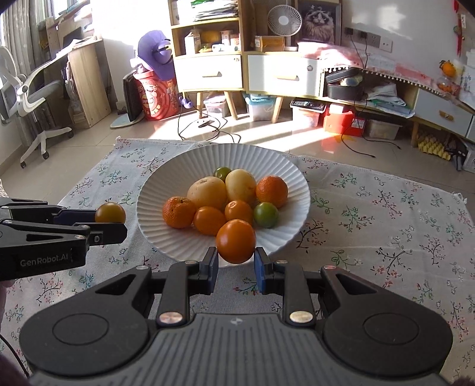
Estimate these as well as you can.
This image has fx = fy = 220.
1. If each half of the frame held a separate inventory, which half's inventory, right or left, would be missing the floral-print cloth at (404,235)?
Left
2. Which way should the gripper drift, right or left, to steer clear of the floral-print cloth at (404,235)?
Left
